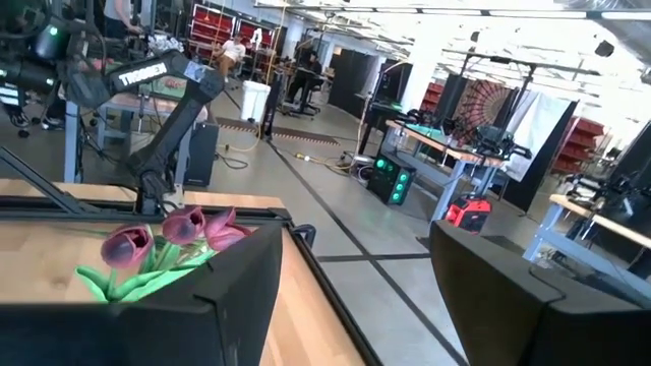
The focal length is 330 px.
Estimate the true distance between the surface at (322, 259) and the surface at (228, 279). 2.39 m.
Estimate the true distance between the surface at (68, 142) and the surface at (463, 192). 3.38 m.
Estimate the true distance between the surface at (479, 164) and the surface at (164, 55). 3.29 m.
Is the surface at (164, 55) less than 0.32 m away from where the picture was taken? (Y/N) N.
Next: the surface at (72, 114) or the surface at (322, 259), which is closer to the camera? The surface at (72, 114).
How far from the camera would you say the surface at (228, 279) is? 0.07 m.
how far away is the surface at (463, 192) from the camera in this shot 3.52 m.
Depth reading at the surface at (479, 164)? 3.35 m.
